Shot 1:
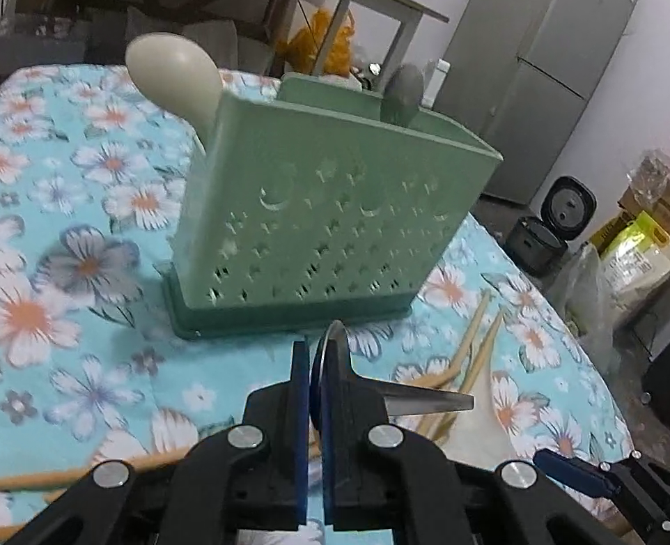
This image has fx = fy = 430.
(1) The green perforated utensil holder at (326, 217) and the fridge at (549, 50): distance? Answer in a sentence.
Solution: The green perforated utensil holder at (326, 217) and the fridge at (549, 50) are 201.9 centimetres apart.
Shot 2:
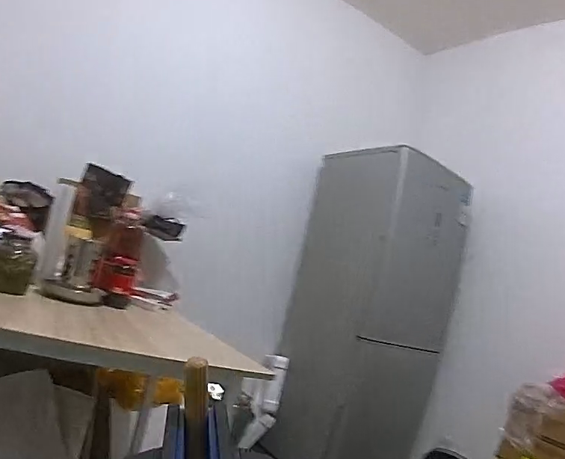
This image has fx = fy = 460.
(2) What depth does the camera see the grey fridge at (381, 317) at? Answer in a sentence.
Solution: The estimated depth of the grey fridge at (381, 317) from the camera is 197.1 centimetres.
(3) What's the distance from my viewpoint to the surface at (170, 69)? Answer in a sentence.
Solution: The surface at (170, 69) has a depth from the camera of 214.5 centimetres.
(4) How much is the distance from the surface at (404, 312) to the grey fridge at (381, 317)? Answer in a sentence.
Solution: The actual distance between the surface at (404, 312) and the grey fridge at (381, 317) is close to 15.0 centimetres.
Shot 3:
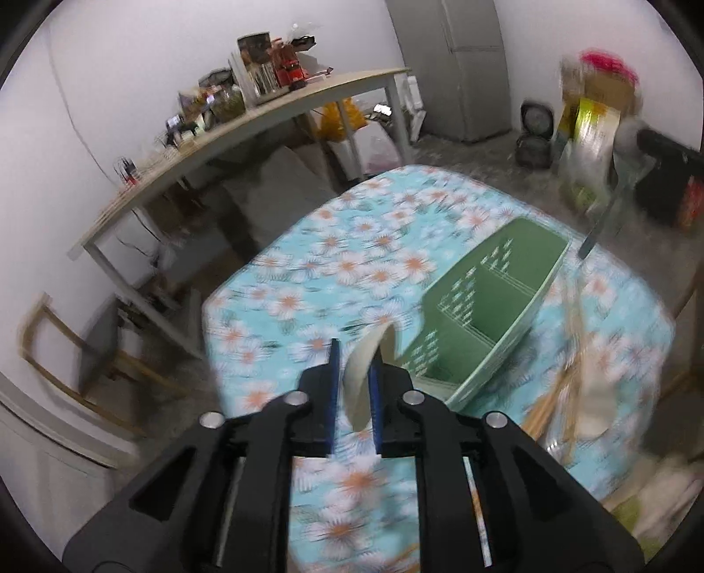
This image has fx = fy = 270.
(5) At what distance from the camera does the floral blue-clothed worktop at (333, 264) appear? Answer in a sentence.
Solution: The depth of the floral blue-clothed worktop at (333, 264) is 43.0 centimetres.
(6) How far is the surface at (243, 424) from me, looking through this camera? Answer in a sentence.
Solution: The camera sees the surface at (243, 424) at a depth of 7.0 centimetres.
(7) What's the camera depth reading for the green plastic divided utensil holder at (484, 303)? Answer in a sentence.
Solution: The z-distance from the camera to the green plastic divided utensil holder at (484, 303) is 24.1 centimetres.
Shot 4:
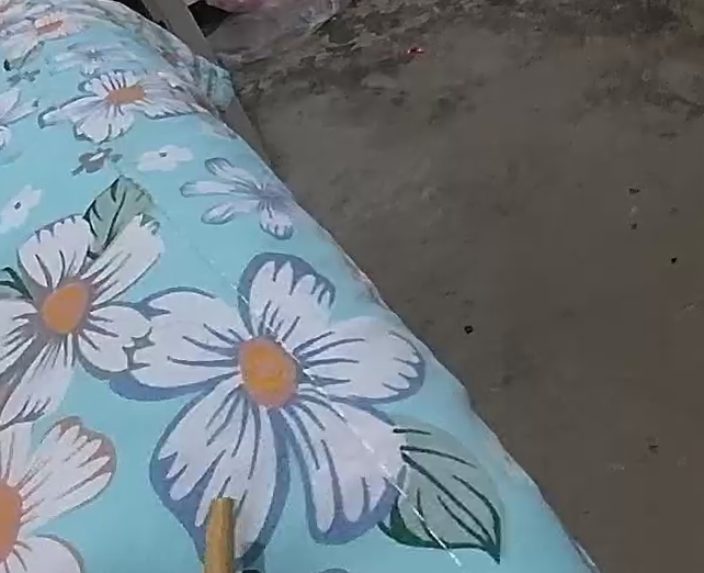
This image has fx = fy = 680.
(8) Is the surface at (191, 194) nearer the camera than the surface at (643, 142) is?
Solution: Yes
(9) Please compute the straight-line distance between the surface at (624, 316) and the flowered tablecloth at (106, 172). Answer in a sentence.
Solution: The 3D distance between the surface at (624, 316) and the flowered tablecloth at (106, 172) comes to 64.1 centimetres.
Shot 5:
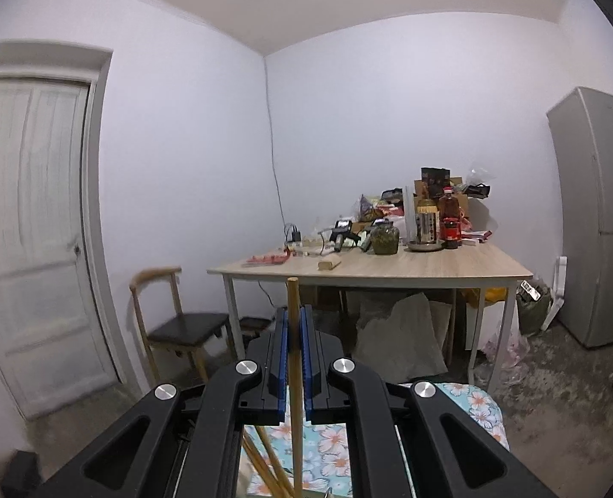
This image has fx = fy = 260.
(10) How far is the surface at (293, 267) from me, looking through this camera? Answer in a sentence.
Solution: From the viewpoint of this photo, the surface at (293, 267) is 100.6 centimetres away.
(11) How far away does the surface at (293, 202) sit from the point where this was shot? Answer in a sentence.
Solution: In this image, the depth of the surface at (293, 202) is roughly 238.4 centimetres.
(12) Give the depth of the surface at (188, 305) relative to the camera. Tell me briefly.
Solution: The depth of the surface at (188, 305) is 151.1 centimetres.
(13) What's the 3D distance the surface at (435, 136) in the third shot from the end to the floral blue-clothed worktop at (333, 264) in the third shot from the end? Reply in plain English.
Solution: Straight-line distance, the surface at (435, 136) in the third shot from the end to the floral blue-clothed worktop at (333, 264) in the third shot from the end: 203.1 centimetres.
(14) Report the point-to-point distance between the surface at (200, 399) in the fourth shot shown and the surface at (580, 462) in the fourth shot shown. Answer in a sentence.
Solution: Taking depth into account, the surface at (200, 399) in the fourth shot shown and the surface at (580, 462) in the fourth shot shown are 56.8 centimetres apart.
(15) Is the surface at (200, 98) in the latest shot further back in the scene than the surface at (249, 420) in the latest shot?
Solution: Yes
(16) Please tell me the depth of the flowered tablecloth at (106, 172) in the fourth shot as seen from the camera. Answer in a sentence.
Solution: In camera coordinates, the flowered tablecloth at (106, 172) in the fourth shot has a depth of 20.4 centimetres.
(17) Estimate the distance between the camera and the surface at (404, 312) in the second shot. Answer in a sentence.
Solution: The z-distance from the camera to the surface at (404, 312) in the second shot is 204.9 centimetres.
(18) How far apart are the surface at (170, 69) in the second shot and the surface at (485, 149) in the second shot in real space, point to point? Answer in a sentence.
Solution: A string stretched from the surface at (170, 69) in the second shot to the surface at (485, 149) in the second shot would measure 177.2 centimetres.
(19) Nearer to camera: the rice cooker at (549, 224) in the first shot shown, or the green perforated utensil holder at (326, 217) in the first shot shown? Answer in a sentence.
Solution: Between the rice cooker at (549, 224) in the first shot shown and the green perforated utensil holder at (326, 217) in the first shot shown, the one more in the foreground is the green perforated utensil holder.
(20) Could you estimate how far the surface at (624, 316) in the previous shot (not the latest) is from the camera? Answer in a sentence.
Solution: Looking through the camera, the surface at (624, 316) in the previous shot (not the latest) is about 71.5 centimetres away.
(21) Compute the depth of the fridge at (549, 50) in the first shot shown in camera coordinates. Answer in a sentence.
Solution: Seen from the camera, the fridge at (549, 50) in the first shot shown lies at a depth of 163.8 centimetres.
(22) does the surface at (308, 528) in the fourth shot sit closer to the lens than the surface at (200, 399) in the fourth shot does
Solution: Yes
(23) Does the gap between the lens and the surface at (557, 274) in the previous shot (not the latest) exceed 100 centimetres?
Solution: No
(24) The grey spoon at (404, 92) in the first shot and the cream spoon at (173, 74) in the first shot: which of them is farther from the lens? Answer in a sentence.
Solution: Checking the grey spoon at (404, 92) in the first shot against the cream spoon at (173, 74) in the first shot, the farther from the camera turns out to be the grey spoon.
